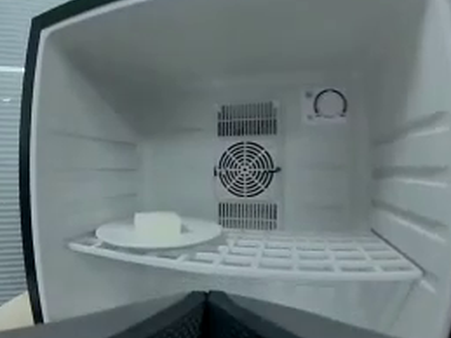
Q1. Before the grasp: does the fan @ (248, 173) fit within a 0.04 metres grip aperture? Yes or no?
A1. no

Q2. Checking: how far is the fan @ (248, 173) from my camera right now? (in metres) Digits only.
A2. 0.376

